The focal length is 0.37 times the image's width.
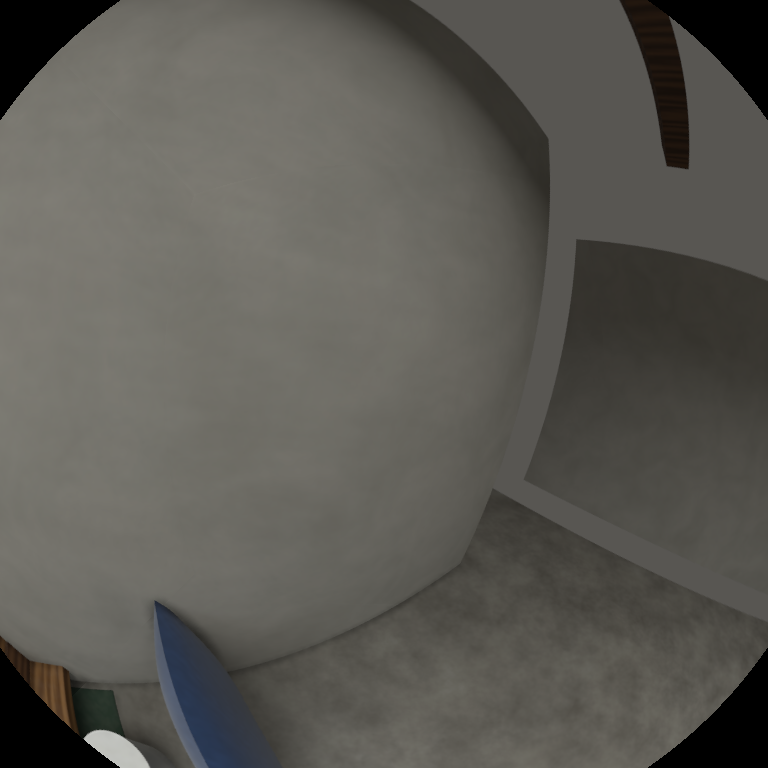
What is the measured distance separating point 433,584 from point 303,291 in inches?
67.71

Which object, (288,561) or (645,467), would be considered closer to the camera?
(288,561)

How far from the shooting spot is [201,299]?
393 millimetres

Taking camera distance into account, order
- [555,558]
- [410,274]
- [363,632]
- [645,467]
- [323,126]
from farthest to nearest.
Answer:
1. [645,467]
2. [555,558]
3. [363,632]
4. [410,274]
5. [323,126]

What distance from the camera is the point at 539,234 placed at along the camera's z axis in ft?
3.411

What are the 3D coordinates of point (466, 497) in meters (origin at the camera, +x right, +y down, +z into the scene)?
(0.396, 0.545, 1.233)

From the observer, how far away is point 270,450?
556 millimetres

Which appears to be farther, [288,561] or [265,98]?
[288,561]

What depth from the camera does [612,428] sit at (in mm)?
2032

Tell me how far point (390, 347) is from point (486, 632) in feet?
5.179

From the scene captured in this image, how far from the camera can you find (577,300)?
226.6 cm

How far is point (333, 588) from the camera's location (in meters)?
0.832

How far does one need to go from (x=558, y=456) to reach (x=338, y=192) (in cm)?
300.4

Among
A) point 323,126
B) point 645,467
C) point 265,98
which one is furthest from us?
point 645,467

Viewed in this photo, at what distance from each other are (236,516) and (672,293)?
3.274m

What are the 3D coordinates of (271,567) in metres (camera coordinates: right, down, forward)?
(-0.320, 0.522, 0.635)

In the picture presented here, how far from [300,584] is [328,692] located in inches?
26.34

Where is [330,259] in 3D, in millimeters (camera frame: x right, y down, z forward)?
(-108, -251, 521)

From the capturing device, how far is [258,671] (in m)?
0.671

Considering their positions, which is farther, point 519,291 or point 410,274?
point 519,291

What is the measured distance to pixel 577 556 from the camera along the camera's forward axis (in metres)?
1.567

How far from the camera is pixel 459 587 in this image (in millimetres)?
1371

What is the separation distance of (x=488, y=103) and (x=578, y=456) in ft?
9.578
